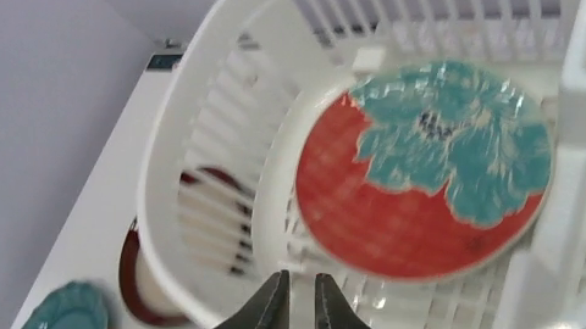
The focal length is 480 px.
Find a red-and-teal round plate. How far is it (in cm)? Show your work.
Pixel: (425, 168)
Endpoints: (297, 198), (553, 147)
Apparent span = √((553 − 297)² + (198 − 147)²) = 261 px
Physical span ≈ 21.4 cm
Depth = focal length × physical span ÷ apparent span = 480 × 21.4 ÷ 261 = 39.4 cm
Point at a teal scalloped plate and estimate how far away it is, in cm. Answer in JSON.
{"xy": [72, 316], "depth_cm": 64.1}
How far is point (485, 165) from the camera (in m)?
0.389
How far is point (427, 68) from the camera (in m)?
0.432
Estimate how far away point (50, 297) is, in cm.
66.1
